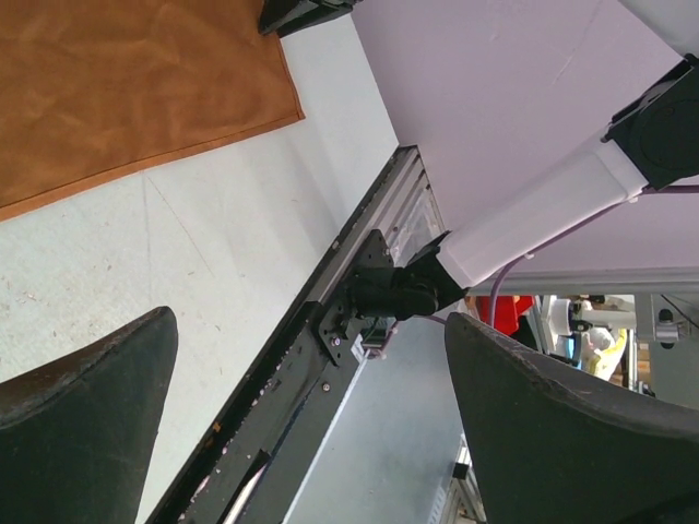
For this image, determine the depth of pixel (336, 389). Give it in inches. About 22.4 in from the camera.
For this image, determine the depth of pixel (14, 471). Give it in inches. About 2.6 in from the camera.
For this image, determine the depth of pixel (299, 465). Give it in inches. About 19.9 in from the camera.
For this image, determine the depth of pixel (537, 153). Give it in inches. About 29.3 in from the camera.
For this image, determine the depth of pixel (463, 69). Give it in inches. About 27.6 in from the camera.
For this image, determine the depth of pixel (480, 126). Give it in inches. About 29.5 in from the camera.
